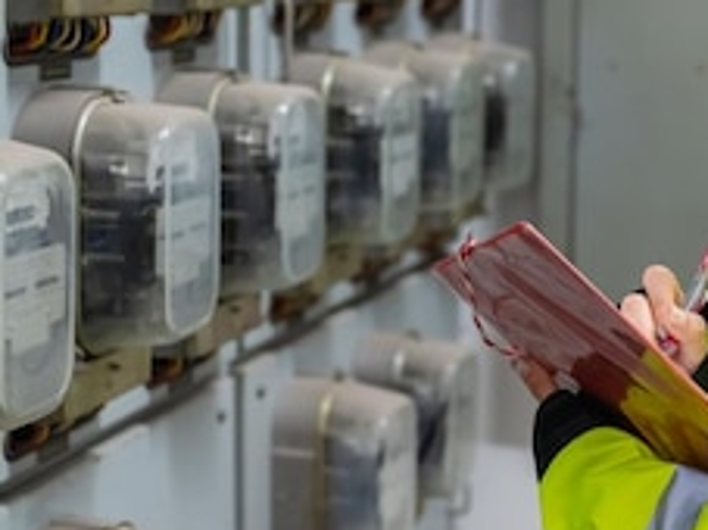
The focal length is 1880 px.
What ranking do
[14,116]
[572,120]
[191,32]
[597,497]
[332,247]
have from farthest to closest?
[572,120] → [332,247] → [191,32] → [14,116] → [597,497]

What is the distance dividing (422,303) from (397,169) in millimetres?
676

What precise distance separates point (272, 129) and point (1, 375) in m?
0.67

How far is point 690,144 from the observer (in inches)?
131

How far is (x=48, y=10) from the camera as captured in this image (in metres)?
1.76

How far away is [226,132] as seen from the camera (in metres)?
2.13

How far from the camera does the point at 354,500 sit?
2.62 m

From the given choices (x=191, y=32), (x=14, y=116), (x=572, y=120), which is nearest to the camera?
(x=14, y=116)

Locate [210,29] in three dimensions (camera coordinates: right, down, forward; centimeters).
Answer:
(-17, -28, 223)

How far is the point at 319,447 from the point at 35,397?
41.3 inches

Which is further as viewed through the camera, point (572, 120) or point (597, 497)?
point (572, 120)

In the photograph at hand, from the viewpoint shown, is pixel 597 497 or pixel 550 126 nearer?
pixel 597 497

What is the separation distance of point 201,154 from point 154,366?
335 mm

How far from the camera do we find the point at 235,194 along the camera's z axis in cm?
214

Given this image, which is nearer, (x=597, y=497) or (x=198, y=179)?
(x=597, y=497)

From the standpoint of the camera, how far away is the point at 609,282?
3.39 meters

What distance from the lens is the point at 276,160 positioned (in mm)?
2157

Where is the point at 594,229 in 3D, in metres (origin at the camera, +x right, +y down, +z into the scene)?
(0.43, -0.06, 3.40)

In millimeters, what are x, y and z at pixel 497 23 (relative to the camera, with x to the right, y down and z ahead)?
(270, -455, 3524)

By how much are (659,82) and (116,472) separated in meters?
1.59

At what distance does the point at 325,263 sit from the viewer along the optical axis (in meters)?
2.61

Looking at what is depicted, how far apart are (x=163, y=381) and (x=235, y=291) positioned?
0.13m

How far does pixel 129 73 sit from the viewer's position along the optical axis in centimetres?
204
